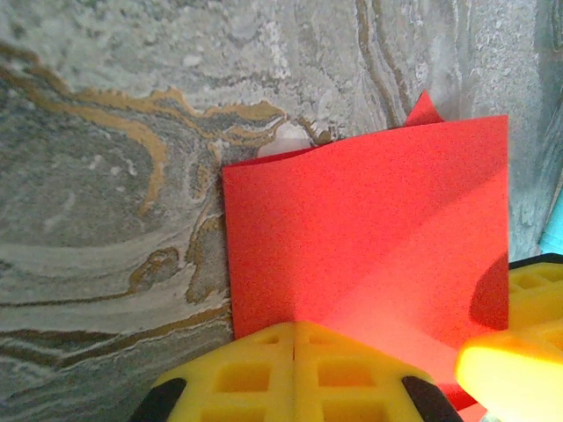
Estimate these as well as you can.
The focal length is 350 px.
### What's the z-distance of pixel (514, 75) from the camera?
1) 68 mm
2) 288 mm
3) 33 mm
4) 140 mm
4

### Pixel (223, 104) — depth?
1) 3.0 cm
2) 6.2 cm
2

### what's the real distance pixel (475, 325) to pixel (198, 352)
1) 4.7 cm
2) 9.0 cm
2

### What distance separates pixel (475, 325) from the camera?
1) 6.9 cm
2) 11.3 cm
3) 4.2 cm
2

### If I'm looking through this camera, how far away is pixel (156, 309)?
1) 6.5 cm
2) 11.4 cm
1

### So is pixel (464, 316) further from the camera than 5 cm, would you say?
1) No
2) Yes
2

